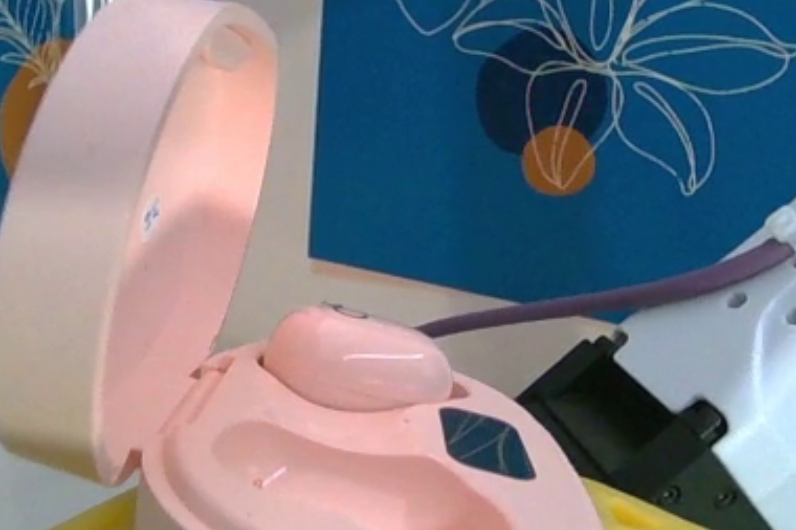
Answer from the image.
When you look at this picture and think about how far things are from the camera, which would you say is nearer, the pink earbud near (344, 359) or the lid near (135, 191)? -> The lid, I think.
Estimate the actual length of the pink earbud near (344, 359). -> It's 2 cm long.
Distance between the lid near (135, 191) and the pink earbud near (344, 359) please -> 3 cm or so.
